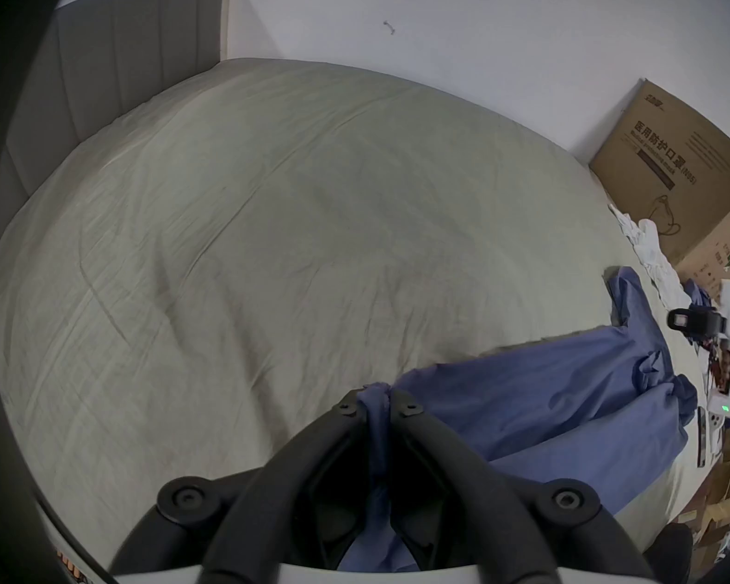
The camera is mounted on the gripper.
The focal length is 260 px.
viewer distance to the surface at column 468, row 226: 29.3 cm
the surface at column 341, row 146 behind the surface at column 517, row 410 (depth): 16.1 cm
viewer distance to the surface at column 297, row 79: 49.7 cm
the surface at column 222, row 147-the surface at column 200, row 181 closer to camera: the surface at column 200, row 181
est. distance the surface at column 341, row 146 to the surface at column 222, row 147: 17.1 cm
